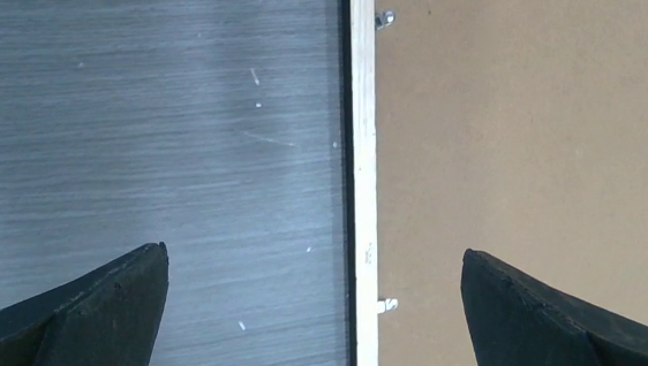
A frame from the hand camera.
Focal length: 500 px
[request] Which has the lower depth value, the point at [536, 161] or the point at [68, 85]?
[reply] point at [68, 85]
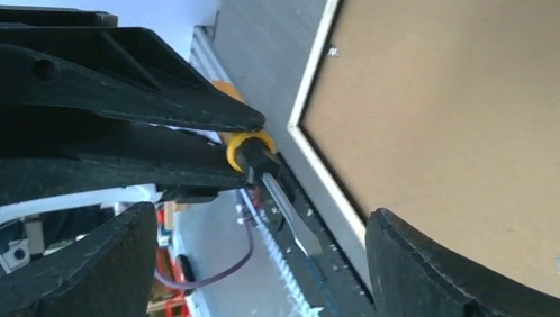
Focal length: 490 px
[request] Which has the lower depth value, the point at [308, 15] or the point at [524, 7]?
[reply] point at [524, 7]
